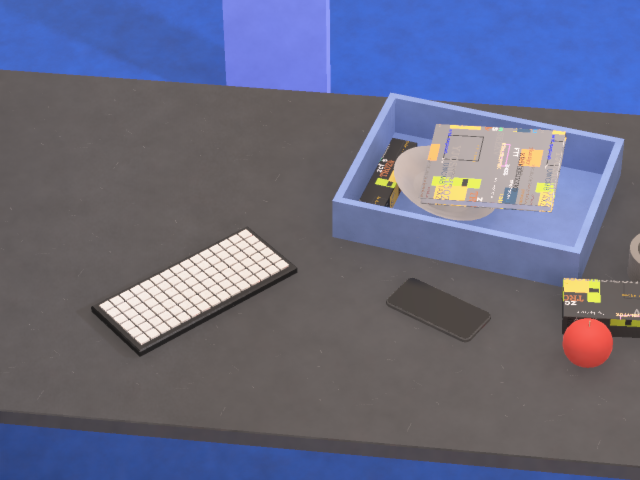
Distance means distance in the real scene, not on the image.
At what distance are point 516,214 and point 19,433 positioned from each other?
1216 mm

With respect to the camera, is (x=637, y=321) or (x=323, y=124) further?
(x=323, y=124)

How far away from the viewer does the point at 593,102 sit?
16.046 ft

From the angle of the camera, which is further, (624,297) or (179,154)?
(179,154)

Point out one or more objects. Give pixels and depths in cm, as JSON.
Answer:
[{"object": "keyboard", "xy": [193, 291], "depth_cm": 324.9}]

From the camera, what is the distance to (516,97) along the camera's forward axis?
490.9 centimetres

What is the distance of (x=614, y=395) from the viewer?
3.092 m

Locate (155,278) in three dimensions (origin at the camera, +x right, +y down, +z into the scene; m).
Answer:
(-0.256, 0.060, 3.273)

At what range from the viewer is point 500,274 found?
329.7cm

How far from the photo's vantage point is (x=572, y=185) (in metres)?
3.457

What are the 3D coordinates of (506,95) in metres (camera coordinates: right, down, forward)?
(0.435, -0.337, 4.915)

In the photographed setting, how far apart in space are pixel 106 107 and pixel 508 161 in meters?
0.734

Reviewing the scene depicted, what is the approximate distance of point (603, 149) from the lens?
135.59 inches

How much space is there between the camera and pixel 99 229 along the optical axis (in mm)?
3390

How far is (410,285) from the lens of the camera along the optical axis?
3267 mm

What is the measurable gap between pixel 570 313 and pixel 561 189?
0.339 metres

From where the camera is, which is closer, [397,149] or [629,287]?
[629,287]

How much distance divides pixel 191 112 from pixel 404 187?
0.452m
